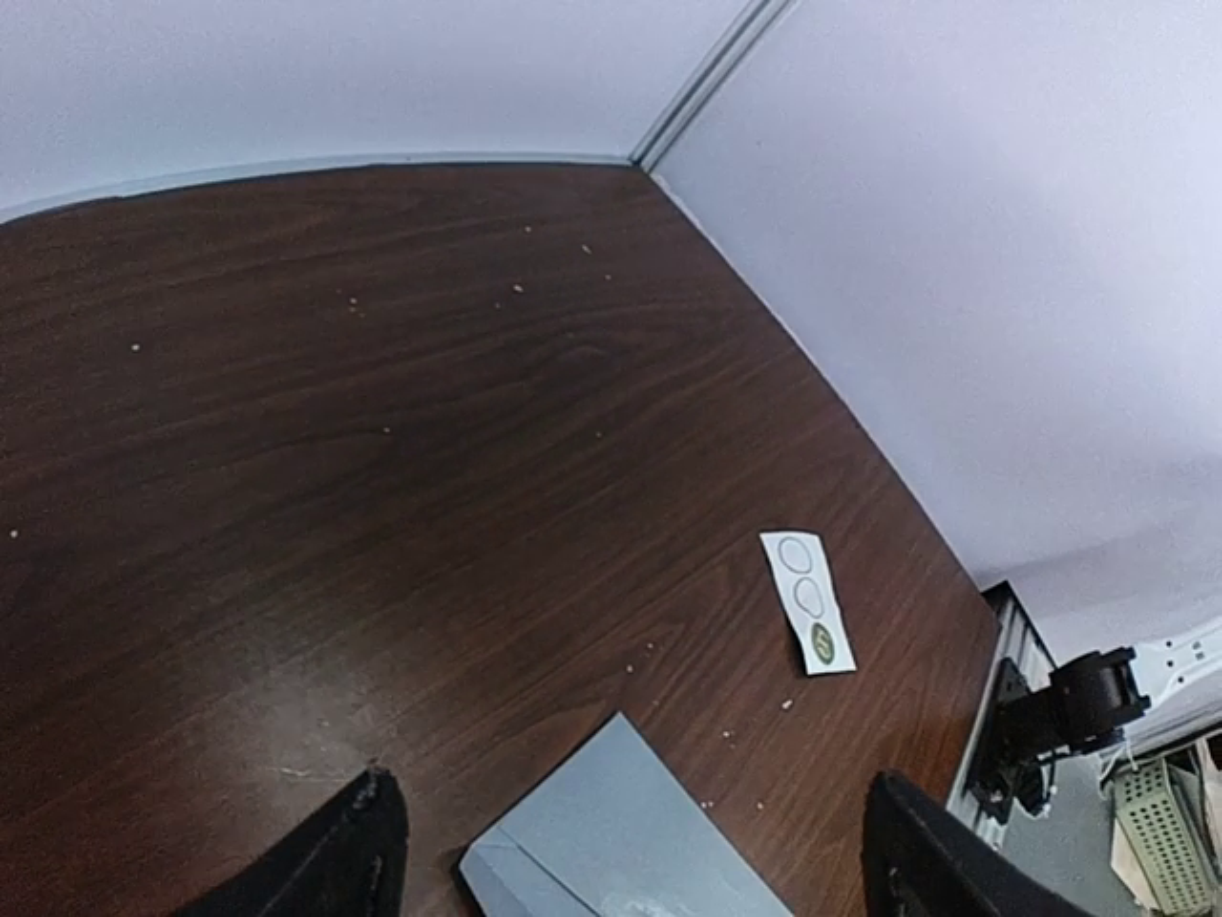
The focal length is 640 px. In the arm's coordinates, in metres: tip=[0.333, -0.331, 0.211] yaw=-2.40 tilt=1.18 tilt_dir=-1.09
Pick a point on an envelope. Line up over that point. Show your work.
Envelope: at (608, 839)
Spot straight below the gripper: (381, 859)
Offset right in the image ≈ 0.111 m
Offset up in the image ≈ 0.024 m
Image right, in the arm's axes = (cos(yaw), sin(yaw)) = (cos(-2.40), sin(-2.40)) = (-0.737, -0.675)
Image up, in the arm's axes = (-sin(yaw), cos(yaw)) = (0.675, -0.737)
Move = offset right × image right + offset up × image up = 0.111 × (-0.737, -0.675) + 0.024 × (0.675, -0.737) = (-0.066, -0.093) m
New position = tip + move = (0.333, -0.331) + (-0.066, -0.093) = (0.267, -0.424) m
Distance to move = √((-0.066)² + (-0.093)²) = 0.114 m
Lined up to begin with (within 0.02 m)? 0.114 ≥ 0.02, so no
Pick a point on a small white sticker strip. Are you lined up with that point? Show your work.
Small white sticker strip: at (795, 553)
Spot straight below the gripper: (381, 859)
Offset right in the image ≈ 0.270 m
Offset up in the image ≈ 0.245 m
Image right, in the arm's axes = (cos(yaw), sin(yaw)) = (cos(-2.40), sin(-2.40)) = (-0.737, -0.675)
Image up, in the arm's axes = (-sin(yaw), cos(yaw)) = (0.675, -0.737)
Move = offset right × image right + offset up × image up = 0.270 × (-0.737, -0.675) + 0.245 × (0.675, -0.737) = (-0.034, -0.363) m
New position = tip + move = (0.333, -0.331) + (-0.034, -0.363) = (0.299, -0.694) m
Distance to move = √((-0.034)² + (-0.363)²) = 0.365 m
Lined up (within 0.02 m)? 0.365 ≥ 0.02, so no
